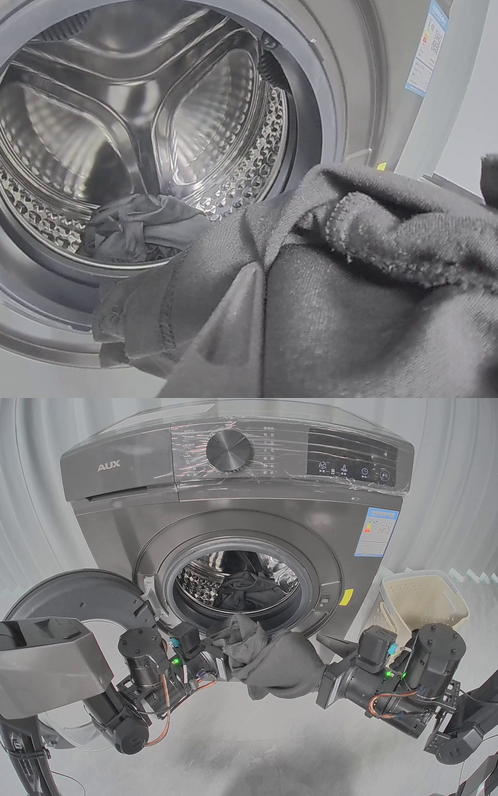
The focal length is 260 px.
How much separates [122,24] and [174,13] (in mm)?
88

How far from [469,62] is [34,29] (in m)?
2.482

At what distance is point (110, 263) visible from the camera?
0.998ft

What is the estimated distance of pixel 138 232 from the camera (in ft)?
1.224

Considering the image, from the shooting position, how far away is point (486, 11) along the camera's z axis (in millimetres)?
1259

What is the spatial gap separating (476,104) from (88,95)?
255.5 centimetres

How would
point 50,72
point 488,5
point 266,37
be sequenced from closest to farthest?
point 266,37
point 50,72
point 488,5

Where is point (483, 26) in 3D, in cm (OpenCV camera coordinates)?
(197.2, -129.1, 134.1)

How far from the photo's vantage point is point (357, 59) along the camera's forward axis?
0.647ft

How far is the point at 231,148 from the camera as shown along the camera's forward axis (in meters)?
0.538

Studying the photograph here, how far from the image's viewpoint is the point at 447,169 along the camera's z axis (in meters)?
1.950

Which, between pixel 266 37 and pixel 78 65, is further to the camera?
pixel 78 65

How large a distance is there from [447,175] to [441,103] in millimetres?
802

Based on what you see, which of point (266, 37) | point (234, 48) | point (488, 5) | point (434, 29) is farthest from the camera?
point (488, 5)

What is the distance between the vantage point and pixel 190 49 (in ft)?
1.255

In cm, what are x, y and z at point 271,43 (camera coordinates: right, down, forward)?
(1.5, -10.9, 16.2)

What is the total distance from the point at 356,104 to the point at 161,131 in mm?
338

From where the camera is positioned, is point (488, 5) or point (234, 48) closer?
point (234, 48)

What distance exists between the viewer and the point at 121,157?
44.2 cm

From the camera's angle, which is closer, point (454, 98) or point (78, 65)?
point (78, 65)

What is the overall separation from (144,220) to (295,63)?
31.5cm

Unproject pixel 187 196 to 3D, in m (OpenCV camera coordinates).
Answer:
(-0.128, -0.003, 0.544)

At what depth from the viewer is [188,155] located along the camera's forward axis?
0.509 m
